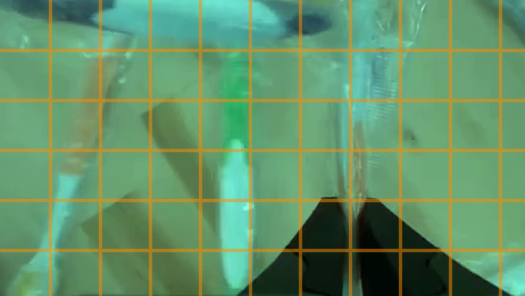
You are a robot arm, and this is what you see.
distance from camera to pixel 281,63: 188 millimeters
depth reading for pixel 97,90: 180 millimeters
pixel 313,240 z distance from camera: 78 millimeters
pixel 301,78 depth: 187 millimeters
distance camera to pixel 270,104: 185 millimeters
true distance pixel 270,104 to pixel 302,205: 48 millimeters
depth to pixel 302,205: 180 millimeters
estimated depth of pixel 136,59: 183 millimeters
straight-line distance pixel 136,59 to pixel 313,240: 136 millimeters
